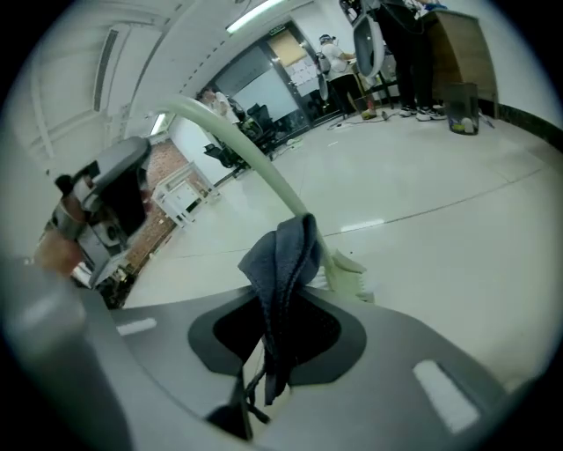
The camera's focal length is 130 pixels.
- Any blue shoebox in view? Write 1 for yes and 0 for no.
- 0
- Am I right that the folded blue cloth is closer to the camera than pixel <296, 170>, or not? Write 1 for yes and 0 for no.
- 1
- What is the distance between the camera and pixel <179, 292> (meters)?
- ~0.551 m
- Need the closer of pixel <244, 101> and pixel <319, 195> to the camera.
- pixel <319, 195>
